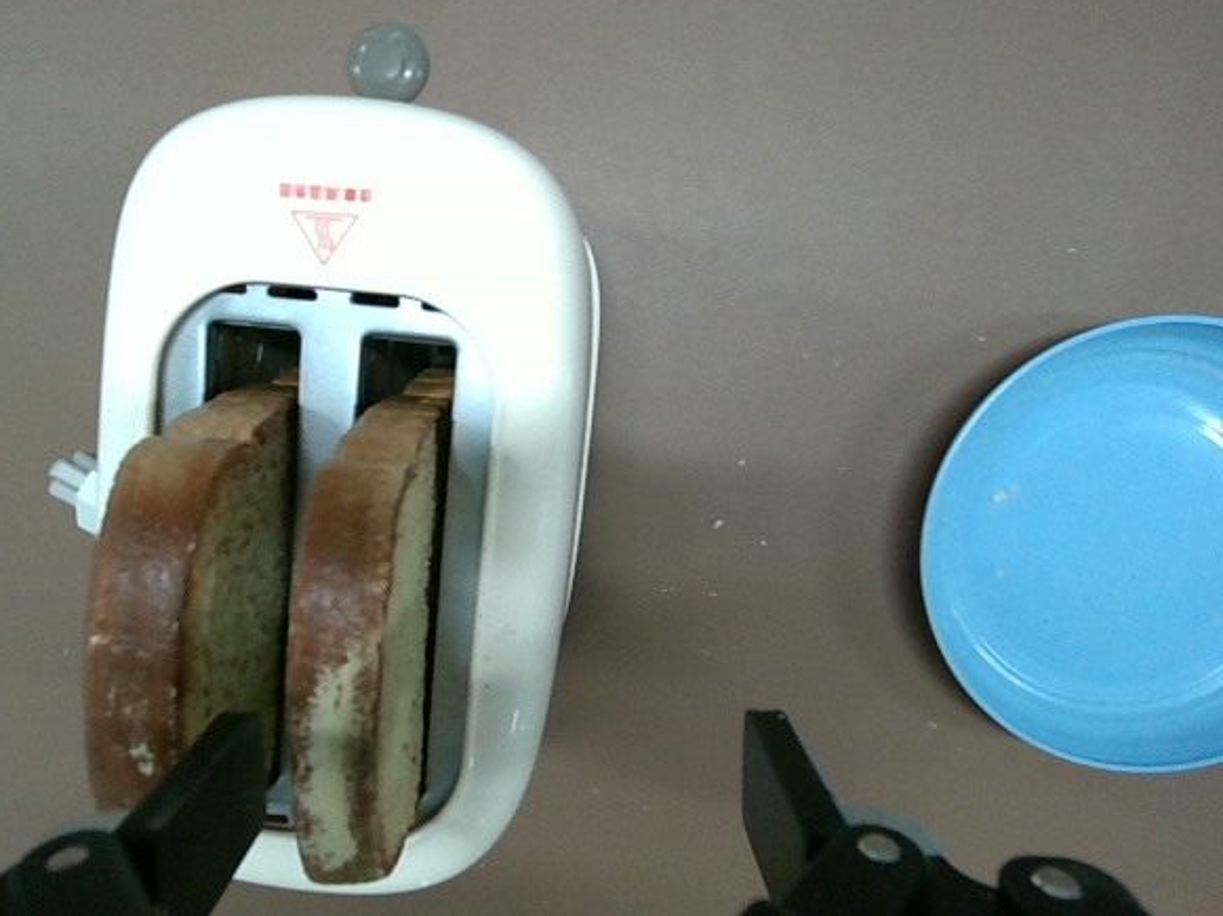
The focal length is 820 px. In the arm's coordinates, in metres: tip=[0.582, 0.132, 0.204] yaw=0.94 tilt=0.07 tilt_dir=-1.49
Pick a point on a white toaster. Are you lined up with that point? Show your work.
White toaster: at (527, 369)
Where the gripper would land: (528, 626)
Offset right in the picture ≈ 0.001 m
Offset up in the picture ≈ 0.069 m
Picture right, in the arm's axes = (cos(yaw), sin(yaw)) = (cos(0.94), sin(0.94)) = (0.590, 0.808)
Picture up, in the arm's axes = (-sin(yaw), cos(yaw)) = (-0.808, 0.590)
Move = offset right × picture right + offset up × picture up = 0.001 × (0.590, 0.808) + 0.069 × (-0.808, 0.590) = (-0.055, 0.042) m
Goal = tip + move = (0.582, 0.132) + (-0.055, 0.042) = (0.527, 0.174) m
Length of the move = √((-0.055)² + 0.042²) = 0.069 m
Lined up (within 0.02 m)? 0.069 ≥ 0.02, so no
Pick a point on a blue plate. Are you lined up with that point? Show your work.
Blue plate: at (1097, 535)
Where the gripper would land: (528, 626)
Offset right in the picture ≈ 0.237 m
Offset up in the picture ≈ -0.020 m (as if seen from straight overhead; perspective puts the point's pixel above the landing spot)
Picture right, in the arm's axes = (cos(yaw), sin(yaw)) = (cos(0.94), sin(0.94)) = (0.590, 0.808)
Picture up, in the arm's axes = (-sin(yaw), cos(yaw)) = (-0.808, 0.590)
Move = offset right × picture right + offset up × picture up = 0.237 × (0.590, 0.808) + (-0.020) × (-0.808, 0.590) = (0.156, 0.180) m
Goal = tip + move = (0.582, 0.132) + (0.156, 0.180) = (0.738, 0.312) m
Length of the move = √(0.156² + 0.180²) = 0.238 m
Lined up (within 0.02 m)? 0.238 ≥ 0.02, so no
